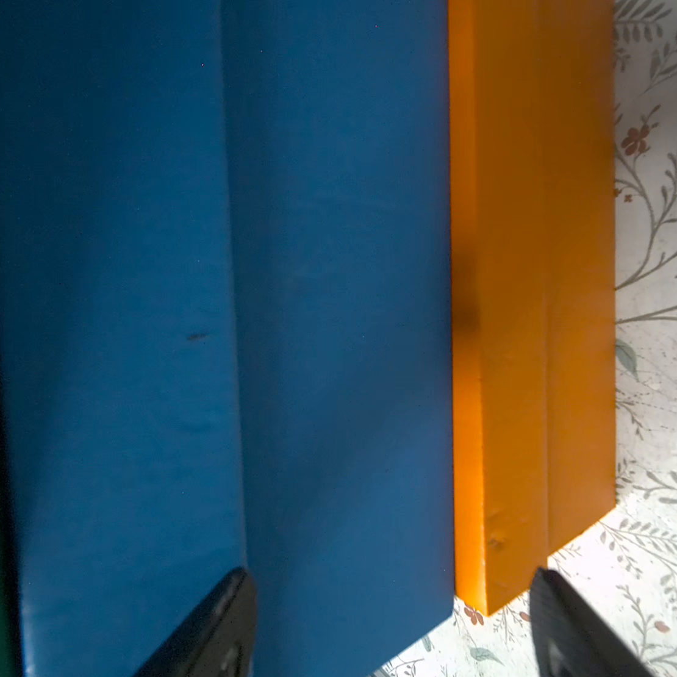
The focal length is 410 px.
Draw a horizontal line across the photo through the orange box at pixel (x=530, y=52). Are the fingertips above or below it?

below

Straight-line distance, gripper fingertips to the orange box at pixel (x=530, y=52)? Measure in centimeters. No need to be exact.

approximately 18 centimeters

